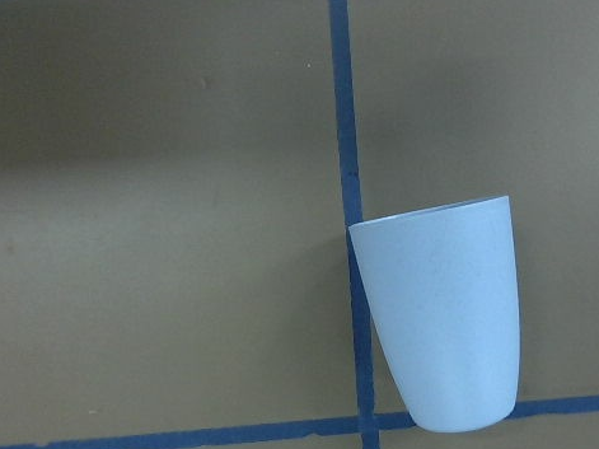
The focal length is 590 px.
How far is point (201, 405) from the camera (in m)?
0.32
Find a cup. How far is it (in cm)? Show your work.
Pixel: (438, 265)
Opposite edges: (427, 208), (469, 429)
Apparent span = sqrt((469 - 427)^2 + (429 - 208)^2) = 225 px
Real span ≈ 10.6 cm
Depth = focal length * real span / apparent span = 590 * 10.6 / 225 = 27.8 cm
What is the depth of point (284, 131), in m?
0.32
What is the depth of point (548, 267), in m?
0.34
